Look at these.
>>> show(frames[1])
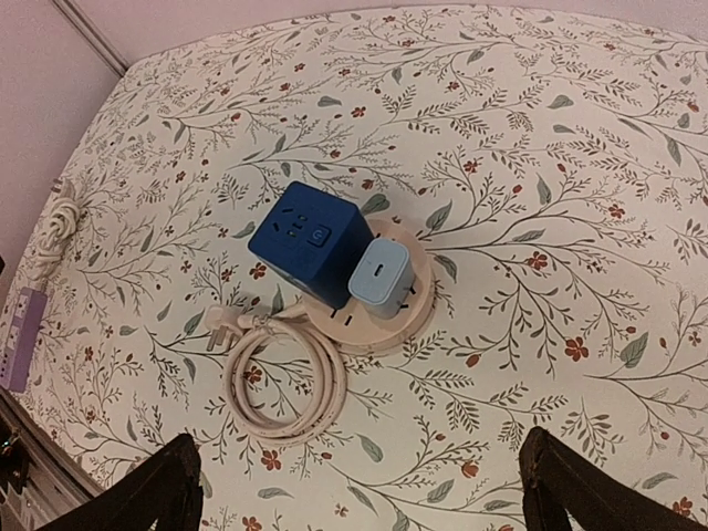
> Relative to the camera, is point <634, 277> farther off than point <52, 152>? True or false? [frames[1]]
False
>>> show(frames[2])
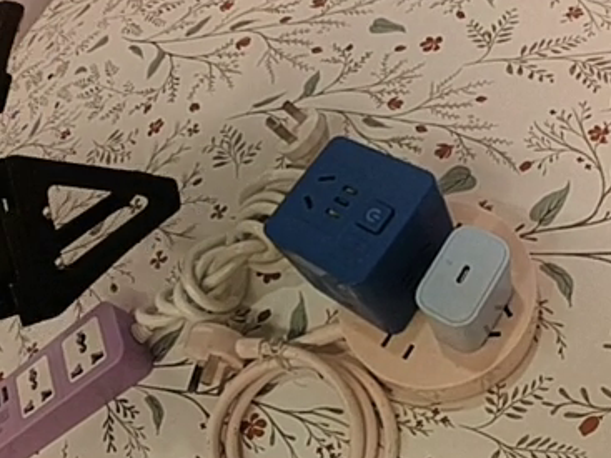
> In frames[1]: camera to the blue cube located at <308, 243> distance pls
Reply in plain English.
The camera is 234 millimeters from the blue cube located at <308, 243>.
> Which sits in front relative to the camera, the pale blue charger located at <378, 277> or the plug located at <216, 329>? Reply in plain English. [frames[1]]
the pale blue charger
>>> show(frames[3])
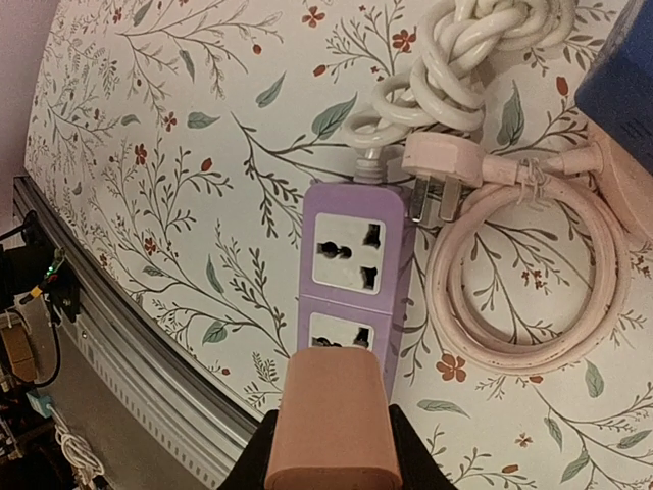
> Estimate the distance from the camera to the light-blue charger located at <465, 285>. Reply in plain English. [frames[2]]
Its depth is about 220 millimeters.
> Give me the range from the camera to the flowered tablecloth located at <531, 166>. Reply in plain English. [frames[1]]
It's about 308 millimeters away.
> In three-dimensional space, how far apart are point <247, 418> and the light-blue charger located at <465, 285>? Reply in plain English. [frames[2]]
Roughly 155 millimeters.
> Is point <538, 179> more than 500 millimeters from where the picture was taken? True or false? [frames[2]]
False
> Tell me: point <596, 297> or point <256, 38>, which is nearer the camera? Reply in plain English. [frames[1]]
That's point <596, 297>.
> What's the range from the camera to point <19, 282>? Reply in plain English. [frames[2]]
It's roughly 202 millimeters from the lens.
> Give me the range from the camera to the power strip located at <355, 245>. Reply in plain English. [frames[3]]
The depth is 156 millimeters.
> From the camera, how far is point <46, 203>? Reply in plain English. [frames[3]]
Around 372 millimeters.
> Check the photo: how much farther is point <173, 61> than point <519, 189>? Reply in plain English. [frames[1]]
Around 294 millimeters, I think.
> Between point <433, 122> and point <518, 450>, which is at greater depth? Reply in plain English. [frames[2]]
Point <433, 122> is further away.
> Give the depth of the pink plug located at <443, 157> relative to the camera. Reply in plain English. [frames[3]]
Approximately 128 millimeters.
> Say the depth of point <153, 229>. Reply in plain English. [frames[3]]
That's 262 millimeters.
